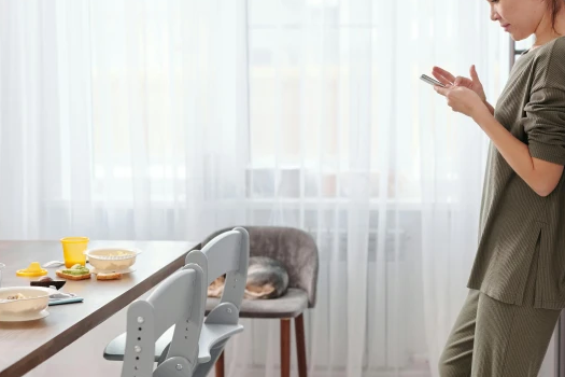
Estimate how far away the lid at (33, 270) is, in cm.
229.1
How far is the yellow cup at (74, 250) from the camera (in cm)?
239.1
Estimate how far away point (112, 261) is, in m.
2.326
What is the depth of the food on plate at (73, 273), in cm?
229.5
